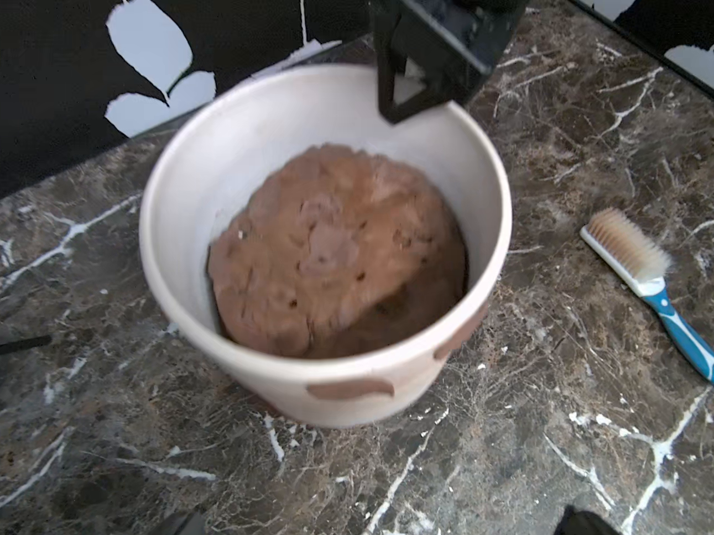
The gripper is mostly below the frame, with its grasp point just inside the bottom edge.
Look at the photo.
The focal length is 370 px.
Looking through the gripper camera, what's the vertical distance between the gripper's aim line and the cream ceramic pot near (307, 107) (cm)? Round it.
=> 9 up
What's the distance from the claw tips to the blue-and-white handle near (687, 339) (cm)? Round it. Number only.
=> 39
Still short of the blue-handled brush near (639, 261) after the jaws advance 40 centimeters straight ahead? (Y/N)
=> N
If the gripper were to line up with the cream ceramic pot near (307, 107), would it shift left or right?
=> left
i need the depth for the cream ceramic pot near (307, 107)
Report lengths in cm. Round it. Number only.
=> 26
Compared with the jaws, is the blue-handled brush near (639, 261) on the left or the right?
=> right
